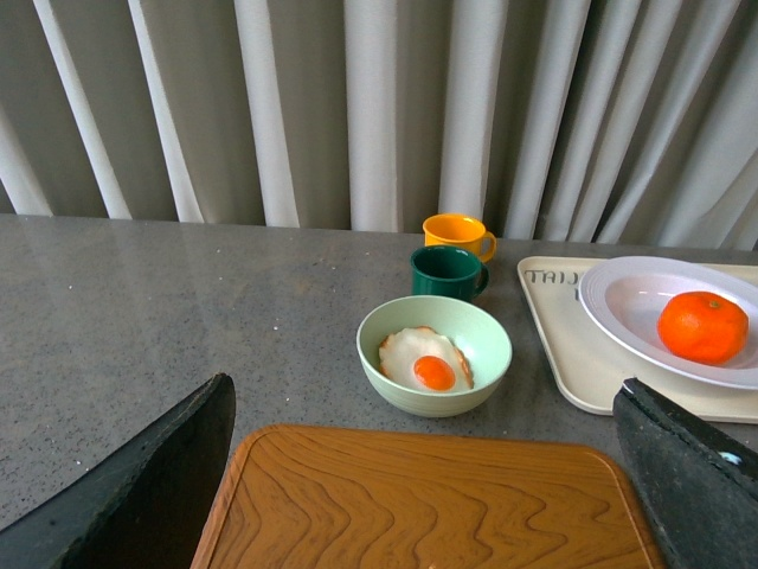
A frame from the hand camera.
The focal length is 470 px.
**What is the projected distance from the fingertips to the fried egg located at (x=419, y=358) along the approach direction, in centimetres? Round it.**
26 cm or so.

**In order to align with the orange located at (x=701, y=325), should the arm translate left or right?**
That's right.

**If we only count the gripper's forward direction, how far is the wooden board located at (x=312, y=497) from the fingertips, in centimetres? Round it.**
Around 13 cm to go.

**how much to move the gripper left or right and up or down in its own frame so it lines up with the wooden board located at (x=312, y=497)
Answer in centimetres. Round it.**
The sideways and vertical offset from the gripper's axis to the wooden board located at (x=312, y=497) is 5 cm left and 21 cm down.

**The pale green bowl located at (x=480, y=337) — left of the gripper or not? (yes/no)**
No.

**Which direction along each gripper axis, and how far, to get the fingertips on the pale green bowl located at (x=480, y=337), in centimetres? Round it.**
Shift 9 cm right, 19 cm down and 28 cm forward.

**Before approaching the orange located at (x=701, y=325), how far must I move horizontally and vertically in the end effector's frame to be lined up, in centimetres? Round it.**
The in-plane displacement from the gripper axis to the orange located at (x=701, y=325) amounts to 29 cm right and 17 cm down.

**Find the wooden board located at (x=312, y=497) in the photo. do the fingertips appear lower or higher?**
The fingertips are higher in the photo.

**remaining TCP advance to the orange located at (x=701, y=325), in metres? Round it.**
0.28 m or so.

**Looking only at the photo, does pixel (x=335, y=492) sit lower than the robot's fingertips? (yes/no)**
Yes.

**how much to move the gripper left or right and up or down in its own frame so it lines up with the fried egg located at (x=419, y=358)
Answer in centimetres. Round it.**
Aligning the claw with the fried egg located at (x=419, y=358) in the tool frame takes 3 cm right and 19 cm down.

